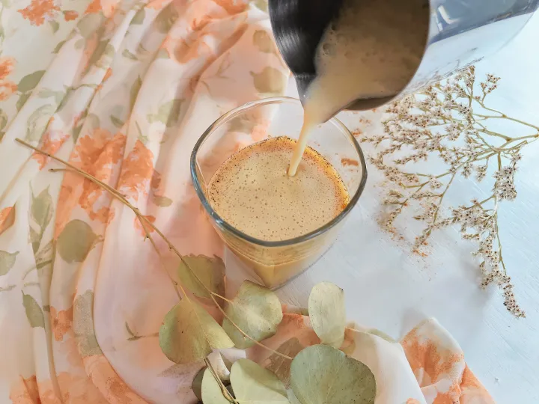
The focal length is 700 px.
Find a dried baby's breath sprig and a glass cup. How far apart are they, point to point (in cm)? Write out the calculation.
Dried baby's breath sprig: at (463, 154), depth ~ 36.4 cm
Glass cup: at (259, 129), depth ~ 39.5 cm
Offset in the image plane ~ 10.8 cm
Depth offset = 39.5 - 36.4 = 3.1 cm
Distance = sqrt(offset in the image plane**2 + depth offset**2) = sqrt(10.8**2 + 3.1**2) = 11.2 cm
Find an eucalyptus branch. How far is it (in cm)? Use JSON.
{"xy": [147, 235], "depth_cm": 34.5}
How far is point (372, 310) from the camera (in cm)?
35.8
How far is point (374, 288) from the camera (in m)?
0.363
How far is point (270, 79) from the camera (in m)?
0.408
